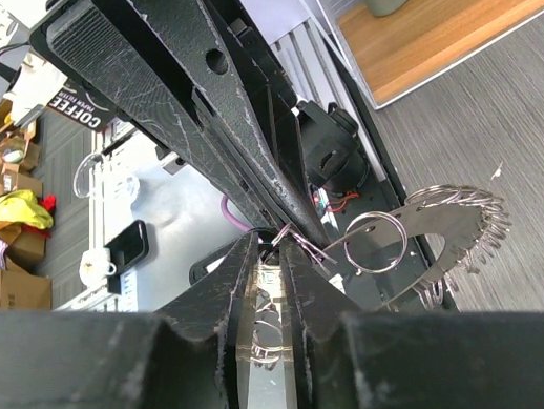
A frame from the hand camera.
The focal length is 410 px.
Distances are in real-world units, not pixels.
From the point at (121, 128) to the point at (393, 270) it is 690 mm.
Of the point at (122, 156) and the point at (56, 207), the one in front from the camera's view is the point at (122, 156).
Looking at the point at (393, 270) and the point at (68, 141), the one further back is the point at (68, 141).
